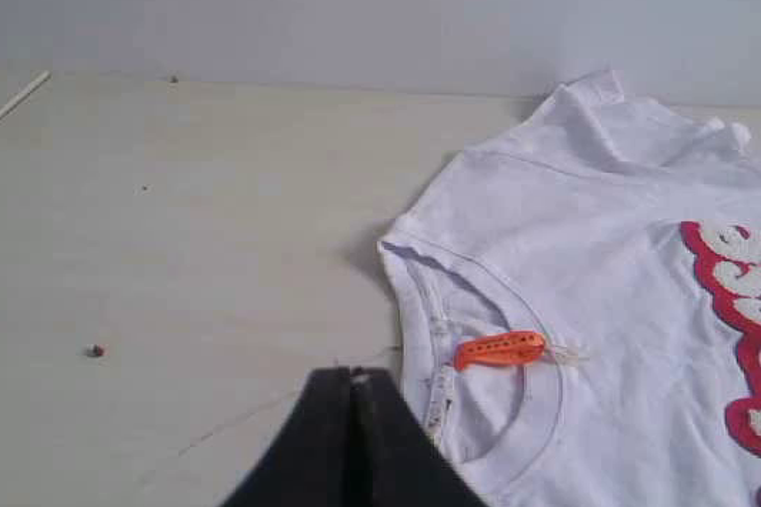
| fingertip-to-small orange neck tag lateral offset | 0.079 metres right |
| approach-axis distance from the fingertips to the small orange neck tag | 0.223 metres |
